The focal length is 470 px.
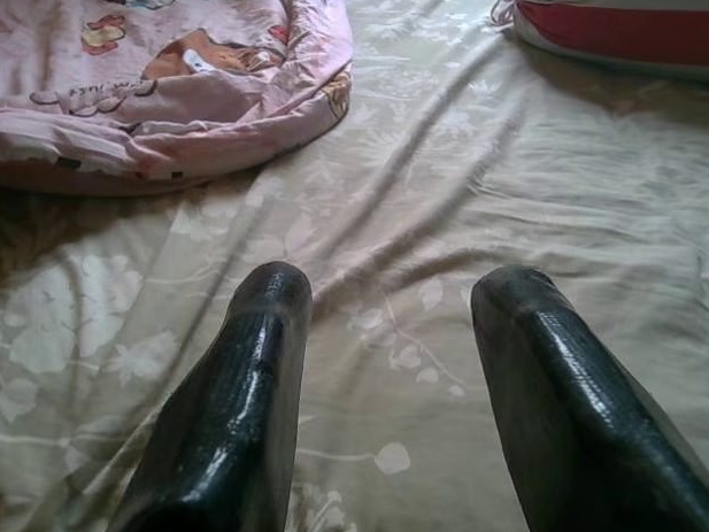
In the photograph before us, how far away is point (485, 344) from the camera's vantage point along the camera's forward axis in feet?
0.328

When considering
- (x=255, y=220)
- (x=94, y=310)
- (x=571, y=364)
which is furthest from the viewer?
(x=255, y=220)

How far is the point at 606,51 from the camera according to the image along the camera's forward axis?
641 millimetres

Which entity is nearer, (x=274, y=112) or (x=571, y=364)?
(x=571, y=364)

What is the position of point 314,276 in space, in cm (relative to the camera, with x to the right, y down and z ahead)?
(-3.5, 0.9, 39.3)

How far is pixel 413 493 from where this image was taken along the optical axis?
0.284 meters

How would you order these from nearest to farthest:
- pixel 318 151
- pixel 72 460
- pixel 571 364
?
pixel 571 364, pixel 72 460, pixel 318 151

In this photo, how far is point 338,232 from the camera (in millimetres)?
430

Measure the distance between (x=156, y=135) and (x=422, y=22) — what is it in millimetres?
539

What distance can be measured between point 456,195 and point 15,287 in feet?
1.336

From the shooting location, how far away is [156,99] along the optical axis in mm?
484

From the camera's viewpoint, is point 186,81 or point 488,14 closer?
point 186,81

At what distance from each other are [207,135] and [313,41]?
0.231 metres

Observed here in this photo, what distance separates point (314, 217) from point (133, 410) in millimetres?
227

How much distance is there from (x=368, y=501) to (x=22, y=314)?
0.302 metres

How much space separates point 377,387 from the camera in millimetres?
331

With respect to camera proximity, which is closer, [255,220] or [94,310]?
[94,310]

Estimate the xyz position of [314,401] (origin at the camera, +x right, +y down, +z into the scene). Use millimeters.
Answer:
(-29, 95, 323)

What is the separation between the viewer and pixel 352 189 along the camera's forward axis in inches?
18.75

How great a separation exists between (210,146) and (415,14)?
21.09 inches

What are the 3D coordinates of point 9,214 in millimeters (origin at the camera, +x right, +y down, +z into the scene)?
(-324, -49, 429)

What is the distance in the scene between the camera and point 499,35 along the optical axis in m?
0.740

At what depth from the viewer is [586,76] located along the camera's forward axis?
658mm
